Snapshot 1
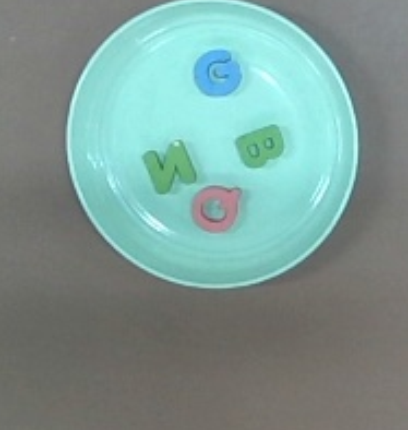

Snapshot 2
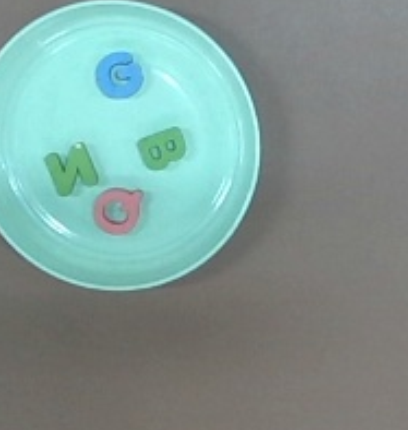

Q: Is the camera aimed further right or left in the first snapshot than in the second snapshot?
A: left
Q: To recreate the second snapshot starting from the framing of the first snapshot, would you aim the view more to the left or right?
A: right
